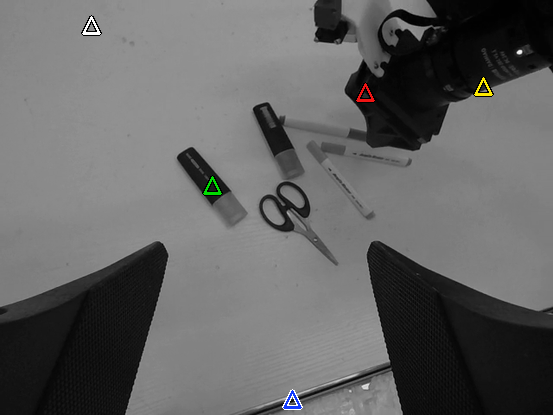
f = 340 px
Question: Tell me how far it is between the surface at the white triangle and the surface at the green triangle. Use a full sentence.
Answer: The distance of the surface at the white triangle from the surface at the green triangle is about 27.4 centimetres.

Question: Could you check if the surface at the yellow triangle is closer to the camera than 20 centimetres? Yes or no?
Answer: No.

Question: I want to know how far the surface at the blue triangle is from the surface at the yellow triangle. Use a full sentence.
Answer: The surface at the yellow triangle lies at a distance from the surface at the blue triangle of about 33.2 centimetres.

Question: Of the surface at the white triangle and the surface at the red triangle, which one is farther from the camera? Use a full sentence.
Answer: Ranking the surface at the red triangle and the surface at the white triangle by depth, the farther comes out as the surface at the white triangle.

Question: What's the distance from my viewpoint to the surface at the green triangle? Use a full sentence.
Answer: The distance from the camera to the surface at the green triangle is 38.1 centimetres.

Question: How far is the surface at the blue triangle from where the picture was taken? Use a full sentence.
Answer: In this image, the depth of the surface at the blue triangle is roughly 34.3 centimetres.

